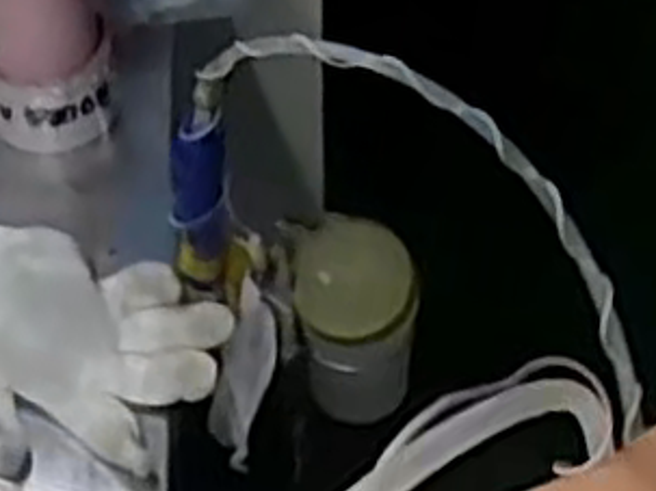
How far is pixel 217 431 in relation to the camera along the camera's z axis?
0.87m

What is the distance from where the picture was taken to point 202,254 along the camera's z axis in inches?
30.60

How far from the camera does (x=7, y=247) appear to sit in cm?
79.5

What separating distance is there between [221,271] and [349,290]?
0.08 meters

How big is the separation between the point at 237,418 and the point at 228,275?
0.295 feet

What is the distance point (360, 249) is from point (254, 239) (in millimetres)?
71

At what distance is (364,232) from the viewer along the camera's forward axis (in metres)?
0.88

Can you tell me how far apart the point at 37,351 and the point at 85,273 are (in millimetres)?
51

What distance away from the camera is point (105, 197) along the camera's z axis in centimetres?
87.8

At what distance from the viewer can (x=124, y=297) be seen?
2.589 ft

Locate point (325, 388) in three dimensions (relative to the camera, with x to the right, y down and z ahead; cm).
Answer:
(-0.2, 8.8, 89.5)

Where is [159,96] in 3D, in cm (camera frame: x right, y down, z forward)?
(-11.4, -10.1, 95.5)

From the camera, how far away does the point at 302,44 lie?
606 mm

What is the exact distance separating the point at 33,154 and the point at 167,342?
0.601 ft

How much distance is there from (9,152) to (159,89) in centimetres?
11.7

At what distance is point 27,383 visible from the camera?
75.6 centimetres

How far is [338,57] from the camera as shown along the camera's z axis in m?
0.59

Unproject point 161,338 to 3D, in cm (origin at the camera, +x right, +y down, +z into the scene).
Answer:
(-9.0, 5.0, 77.5)
